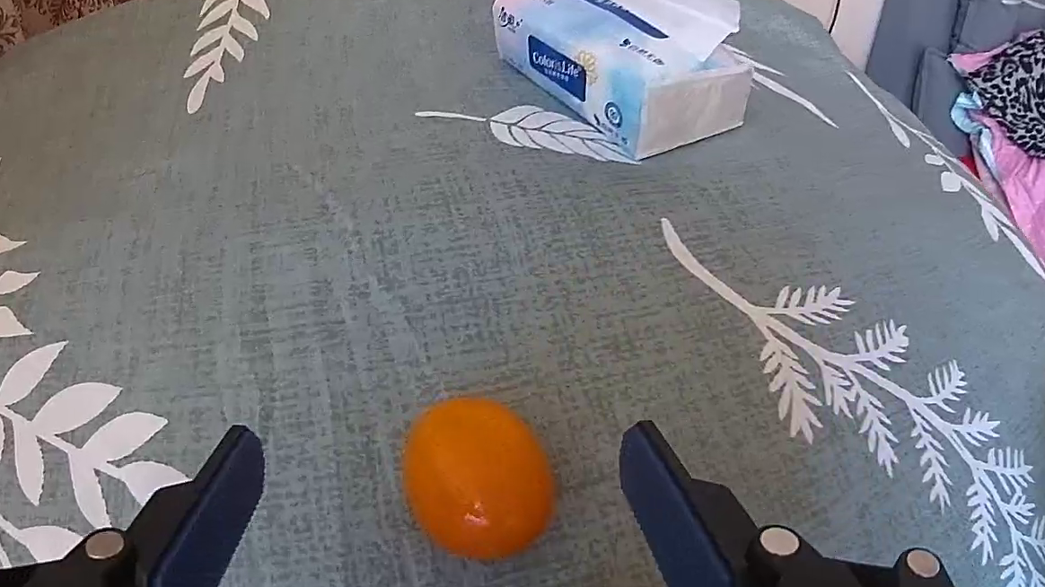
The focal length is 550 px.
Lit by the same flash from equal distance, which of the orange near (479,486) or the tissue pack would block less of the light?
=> the orange
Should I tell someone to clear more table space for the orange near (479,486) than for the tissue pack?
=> no
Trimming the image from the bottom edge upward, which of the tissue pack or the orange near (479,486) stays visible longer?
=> the tissue pack
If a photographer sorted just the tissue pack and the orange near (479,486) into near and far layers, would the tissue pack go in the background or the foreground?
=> the background
